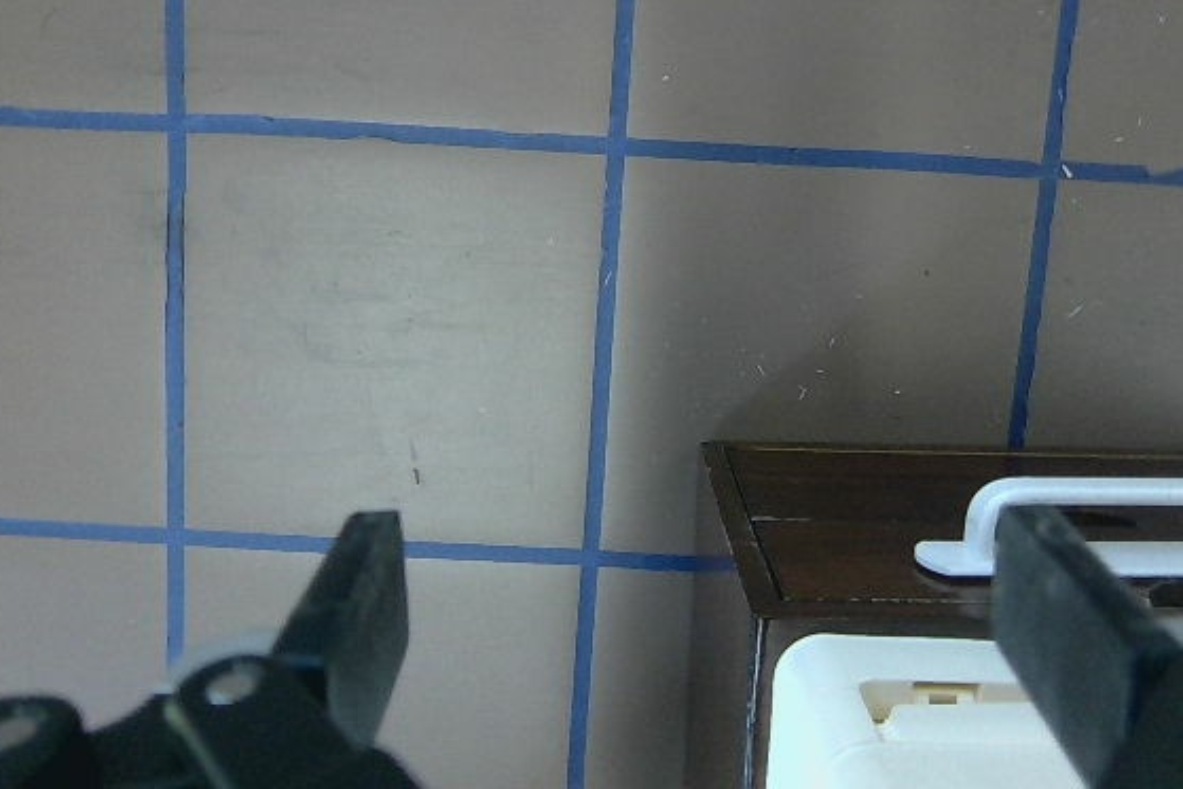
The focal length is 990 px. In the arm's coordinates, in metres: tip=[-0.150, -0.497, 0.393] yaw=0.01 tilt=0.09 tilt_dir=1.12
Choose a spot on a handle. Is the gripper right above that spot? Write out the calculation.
Handle: at (966, 557)
Going straight down, the gripper lands at: (639, 257)
Gap right in the picture: about 0.128 m
Gap up in the picture: about -0.109 m
Picture right, in the arm's axes = (cos(yaw), sin(yaw)) = (cos(0.01), sin(0.01)) = (1.000, 0.010)
Picture up, in the arm's axes = (-sin(yaw), cos(yaw)) = (-0.010, 1.000)
Move = gap right * picture right + gap up * picture up = 0.128 * (1.000, 0.010) + (-0.109) * (-0.010, 1.000) = (0.129, -0.108) m
Goal = tip + move = (-0.150, -0.497) + (0.129, -0.108) = (-0.021, -0.605) m
Length of the move = sqrt(0.129^2 + (-0.108)^2) = 0.168 m
Lined up (within 0.02 m)? 0.168 >= 0.02, so no
